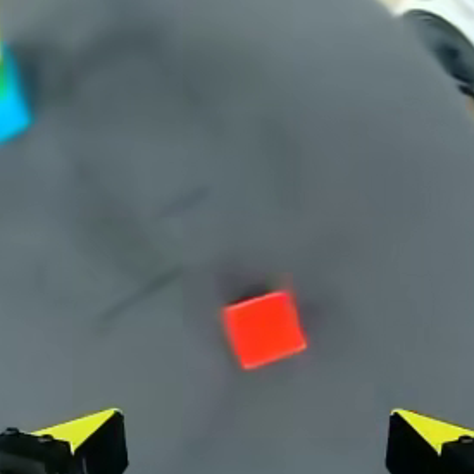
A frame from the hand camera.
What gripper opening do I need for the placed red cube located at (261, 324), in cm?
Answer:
about 3.2cm
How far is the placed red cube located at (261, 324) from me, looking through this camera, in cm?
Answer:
about 16.3cm
